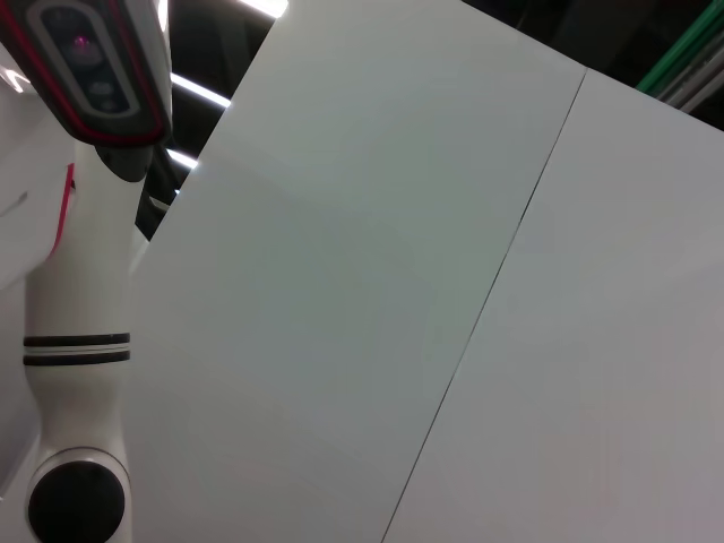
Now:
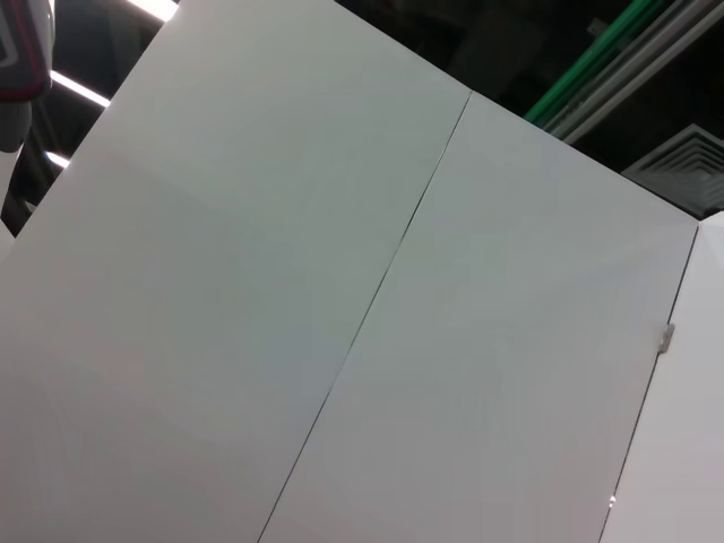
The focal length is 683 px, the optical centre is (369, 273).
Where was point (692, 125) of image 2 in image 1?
out of view
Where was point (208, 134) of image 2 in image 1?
[316, 136]
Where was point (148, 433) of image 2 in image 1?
[271, 433]
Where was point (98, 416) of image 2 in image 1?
[225, 417]
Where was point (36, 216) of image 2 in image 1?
[161, 227]
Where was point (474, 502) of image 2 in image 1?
[601, 505]
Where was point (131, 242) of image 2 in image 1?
[248, 248]
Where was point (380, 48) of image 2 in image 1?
[486, 32]
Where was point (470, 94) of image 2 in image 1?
[584, 72]
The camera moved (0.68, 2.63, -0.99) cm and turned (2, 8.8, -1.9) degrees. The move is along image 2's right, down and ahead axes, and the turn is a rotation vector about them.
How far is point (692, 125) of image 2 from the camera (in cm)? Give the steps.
Same point in image 1: out of view, so can't triangulate
Depth: about 296.3 cm
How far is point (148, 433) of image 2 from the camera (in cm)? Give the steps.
Same point in image 1: (271, 433)
Lens distortion: small
With the camera's turn undone = (271, 433) rotated by (-2, -8.8, 1.9) degrees = (153, 459)
Shift in y = 459 - 433 = 26 px
Pixels from centre = 459 - 273 = 186 px
Depth = (focal length * move down - pixels from centre * move ahead) / shift = (683 * 2.63 - 186 * (-0.99)) / 26 = (1796.29 - (-184.14)) / 26 = 1980.43 / 26 = 76.2 cm
